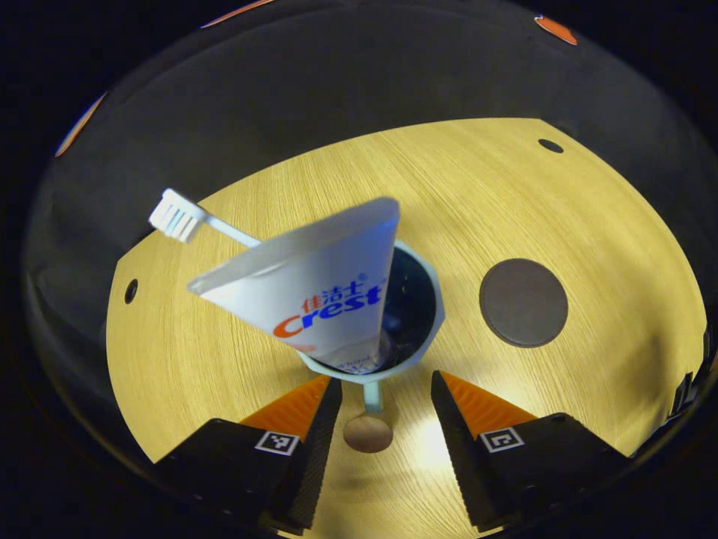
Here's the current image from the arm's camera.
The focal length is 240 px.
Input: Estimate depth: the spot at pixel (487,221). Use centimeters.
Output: 24.9 cm
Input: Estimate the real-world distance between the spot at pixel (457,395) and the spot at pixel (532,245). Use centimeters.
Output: 22.1 cm
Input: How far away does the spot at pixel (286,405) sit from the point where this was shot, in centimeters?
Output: 8.9 cm
